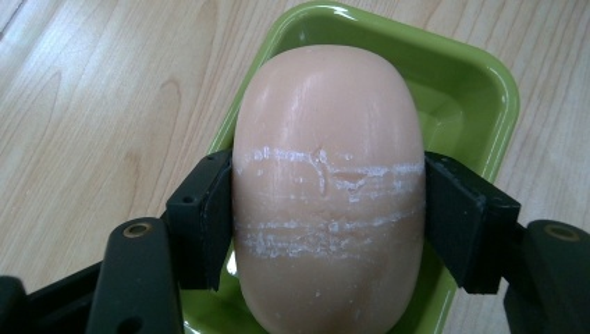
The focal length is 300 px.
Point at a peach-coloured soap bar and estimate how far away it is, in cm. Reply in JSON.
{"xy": [329, 194], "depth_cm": 7.1}
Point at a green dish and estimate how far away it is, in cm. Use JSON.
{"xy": [461, 85], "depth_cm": 11.2}
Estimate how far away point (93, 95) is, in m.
0.158
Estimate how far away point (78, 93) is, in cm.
15.9
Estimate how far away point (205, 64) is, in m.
0.154
